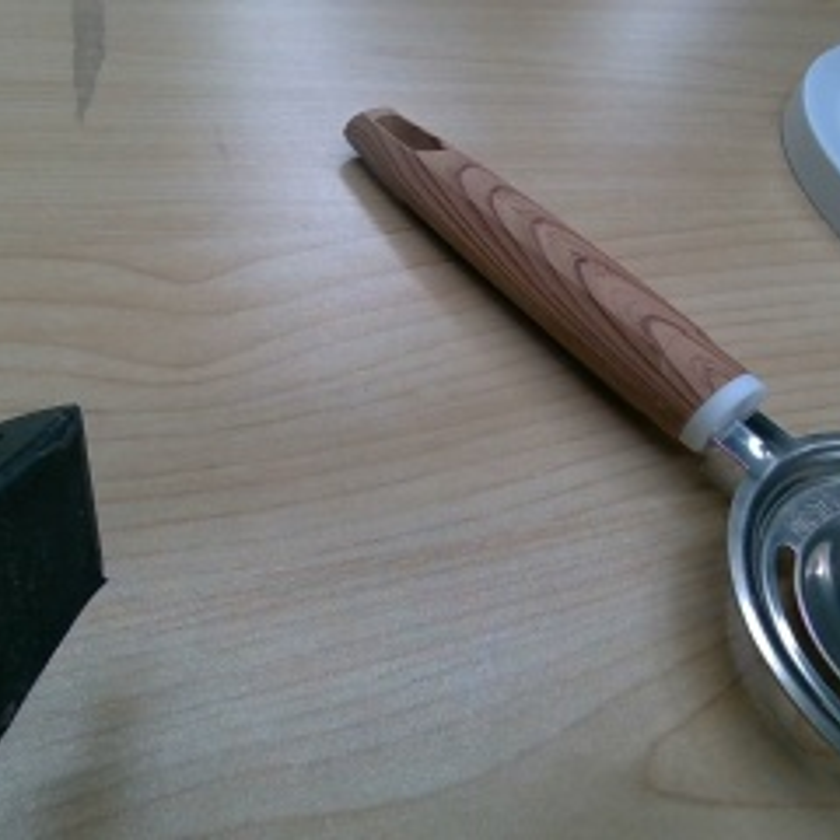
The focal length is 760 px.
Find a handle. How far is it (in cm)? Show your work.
Position in the image: (617, 323)
Endpoints: (519, 306), (577, 236)
Size in the image = sqrt((577 - 519)**2 + (306 - 236)**2) = 91 px
Actual size ~ 1.9 cm
Distance from the camera = focal length * actual size / size in the image = 760 * 1.9 / 91 = 15.9 cm
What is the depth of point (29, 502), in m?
0.073
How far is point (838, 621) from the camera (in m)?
0.121
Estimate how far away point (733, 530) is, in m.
0.129
